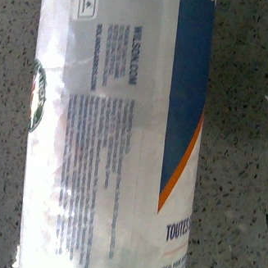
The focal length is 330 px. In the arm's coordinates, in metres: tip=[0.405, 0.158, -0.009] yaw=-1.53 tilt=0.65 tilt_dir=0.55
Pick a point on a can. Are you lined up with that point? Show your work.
Can: at (115, 129)
Going straight down, the gripper lands at: (134, 191)
Error right in the picture ≈ -0.006 m
Error up in the picture ≈ 0.020 m
Picture right, in the arm's axes = (cos(yaw), sin(yaw)) = (cos(-1.53), sin(-1.53)) = (0.041, -0.999)
Picture up, in the arm's axes = (-sin(yaw), cos(yaw)) = (0.999, 0.041)
Move = error right × picture right + error up × picture up = -0.006 × (0.041, -0.999) + 0.020 × (0.999, 0.041) = (0.020, 0.007) m
New position = tip + move = (0.405, 0.158) + (0.020, 0.007) = (0.425, 0.165) m
Distance to move = √(0.020² + 0.007²) = 0.021 m
Lined up (within 0.02 m)? 0.021 ≥ 0.02, so no
